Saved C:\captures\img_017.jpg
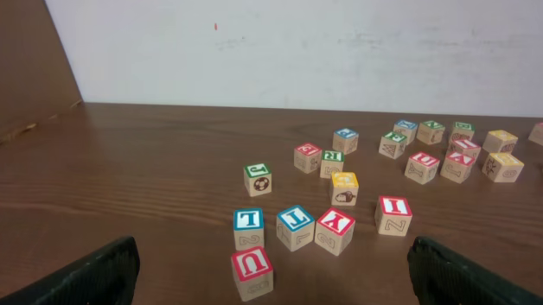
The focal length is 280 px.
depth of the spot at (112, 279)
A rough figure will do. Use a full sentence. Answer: Judging by eye, the spot at (112, 279) is 8 cm from the camera.
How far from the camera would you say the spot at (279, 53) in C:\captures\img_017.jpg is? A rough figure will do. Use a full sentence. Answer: The z-distance from the camera to the spot at (279, 53) in C:\captures\img_017.jpg is 57 cm.
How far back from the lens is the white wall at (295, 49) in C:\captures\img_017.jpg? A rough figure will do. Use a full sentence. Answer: From the lens, the white wall at (295, 49) in C:\captures\img_017.jpg is about 56 cm away.
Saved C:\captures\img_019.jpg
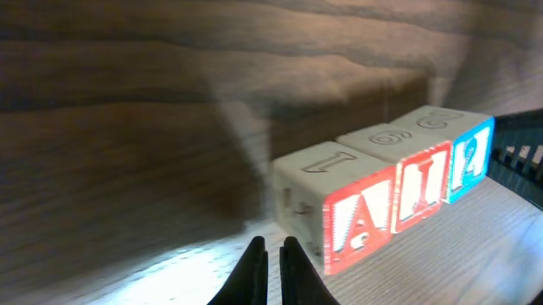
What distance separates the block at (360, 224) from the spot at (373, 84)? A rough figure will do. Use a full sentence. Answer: The Euclidean distance from the block at (360, 224) to the spot at (373, 84) measures 6 cm.
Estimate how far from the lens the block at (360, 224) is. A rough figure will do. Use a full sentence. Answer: The distance from the camera to the block at (360, 224) is 9 cm.
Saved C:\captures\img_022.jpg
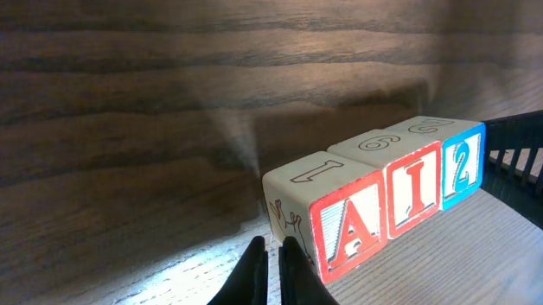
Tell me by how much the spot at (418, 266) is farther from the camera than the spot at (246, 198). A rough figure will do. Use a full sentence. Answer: The spot at (418, 266) is farther from the camera than the spot at (246, 198) by 7 cm.
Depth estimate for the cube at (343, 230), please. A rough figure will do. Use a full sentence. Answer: The depth at the cube at (343, 230) is 8 cm.
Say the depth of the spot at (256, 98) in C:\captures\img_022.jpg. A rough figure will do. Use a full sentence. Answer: Along the camera's viewing axis, the spot at (256, 98) in C:\captures\img_022.jpg is 10 cm out.
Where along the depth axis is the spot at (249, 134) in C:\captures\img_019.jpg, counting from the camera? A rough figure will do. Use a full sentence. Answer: The spot at (249, 134) in C:\captures\img_019.jpg sits 9 cm from the camera.
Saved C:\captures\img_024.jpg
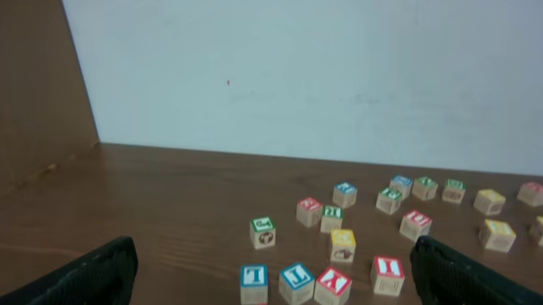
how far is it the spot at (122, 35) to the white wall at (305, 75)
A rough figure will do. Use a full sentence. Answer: The straight-line distance between the spot at (122, 35) and the white wall at (305, 75) is 41 cm.
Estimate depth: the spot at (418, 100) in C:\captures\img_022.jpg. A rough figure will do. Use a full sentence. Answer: The depth at the spot at (418, 100) in C:\captures\img_022.jpg is 14 cm.
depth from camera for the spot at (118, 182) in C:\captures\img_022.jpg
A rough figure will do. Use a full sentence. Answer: Measured from the camera, the spot at (118, 182) in C:\captures\img_022.jpg is 8 cm away.
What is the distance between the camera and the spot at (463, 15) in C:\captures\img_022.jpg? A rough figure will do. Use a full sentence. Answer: Judging by eye, the spot at (463, 15) in C:\captures\img_022.jpg is 14 cm from the camera.
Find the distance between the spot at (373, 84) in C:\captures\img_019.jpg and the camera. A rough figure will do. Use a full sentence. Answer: The spot at (373, 84) in C:\captures\img_019.jpg lies at roughly 11 cm from the camera.
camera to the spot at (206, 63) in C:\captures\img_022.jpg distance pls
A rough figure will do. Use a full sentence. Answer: Seen from the camera, the spot at (206, 63) in C:\captures\img_022.jpg lies at a depth of 9 cm.
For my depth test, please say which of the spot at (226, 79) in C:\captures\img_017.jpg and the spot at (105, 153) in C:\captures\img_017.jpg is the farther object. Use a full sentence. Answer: Seen from the camera, of the spot at (226, 79) in C:\captures\img_017.jpg and the spot at (105, 153) in C:\captures\img_017.jpg the further one is the spot at (226, 79) in C:\captures\img_017.jpg.
